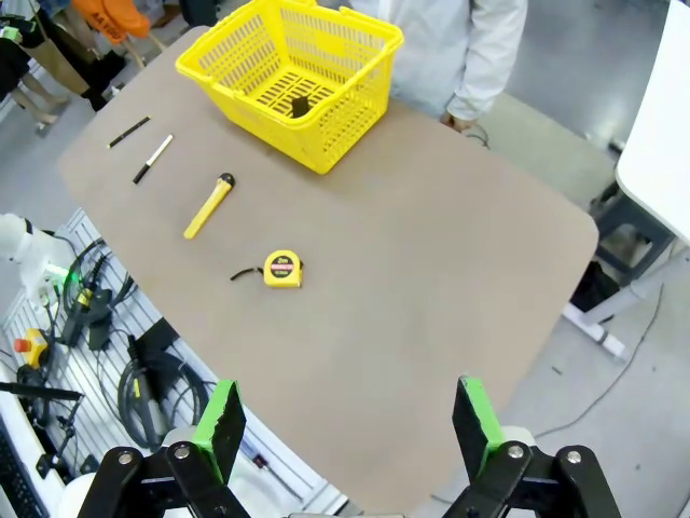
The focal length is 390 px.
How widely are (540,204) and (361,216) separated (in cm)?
30.9

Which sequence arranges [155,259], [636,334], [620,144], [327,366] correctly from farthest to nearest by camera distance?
[620,144], [636,334], [155,259], [327,366]

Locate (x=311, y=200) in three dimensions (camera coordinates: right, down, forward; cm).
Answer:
(-5.9, -11.7, 67.1)

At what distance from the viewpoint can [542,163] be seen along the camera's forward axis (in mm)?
1660

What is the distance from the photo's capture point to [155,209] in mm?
726

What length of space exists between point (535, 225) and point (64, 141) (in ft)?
9.661

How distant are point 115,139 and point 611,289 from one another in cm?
175.7

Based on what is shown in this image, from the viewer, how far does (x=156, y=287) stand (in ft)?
2.172

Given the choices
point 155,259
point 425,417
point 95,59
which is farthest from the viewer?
point 95,59

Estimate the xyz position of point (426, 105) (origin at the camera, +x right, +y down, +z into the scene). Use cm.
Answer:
(19.0, -37.8, 84.7)

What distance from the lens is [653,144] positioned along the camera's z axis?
0.629 metres

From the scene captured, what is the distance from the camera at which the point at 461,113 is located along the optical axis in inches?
33.17

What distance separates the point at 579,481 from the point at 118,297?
93.2cm

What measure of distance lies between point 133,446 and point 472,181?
0.874m

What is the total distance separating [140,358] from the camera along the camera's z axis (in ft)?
2.436

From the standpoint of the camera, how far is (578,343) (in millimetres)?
1352

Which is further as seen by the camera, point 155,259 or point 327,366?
point 155,259

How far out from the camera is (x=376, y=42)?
1.932ft

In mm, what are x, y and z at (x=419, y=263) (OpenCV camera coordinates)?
(117, -6, 602)

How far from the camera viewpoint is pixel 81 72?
1.977 meters

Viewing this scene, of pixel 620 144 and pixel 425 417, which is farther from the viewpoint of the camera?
pixel 620 144

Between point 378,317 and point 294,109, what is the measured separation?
1.348ft

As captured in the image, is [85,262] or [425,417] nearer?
[425,417]
